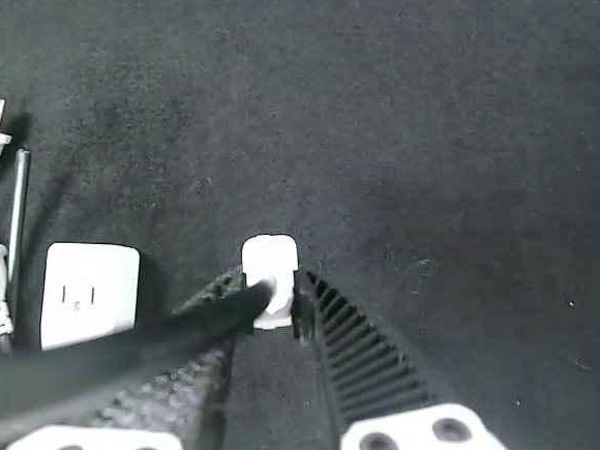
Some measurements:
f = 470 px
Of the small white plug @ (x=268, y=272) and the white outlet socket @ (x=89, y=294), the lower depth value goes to the small white plug.
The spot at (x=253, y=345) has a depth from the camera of 18.6 cm.
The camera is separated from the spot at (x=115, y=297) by 17.8 cm.
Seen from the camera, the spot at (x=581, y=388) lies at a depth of 16.7 cm.
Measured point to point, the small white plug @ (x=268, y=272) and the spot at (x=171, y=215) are 8.9 cm apart.
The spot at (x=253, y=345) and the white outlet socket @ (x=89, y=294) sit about 6.5 cm from each other.
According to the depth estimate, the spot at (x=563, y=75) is 18.4 cm from the camera.
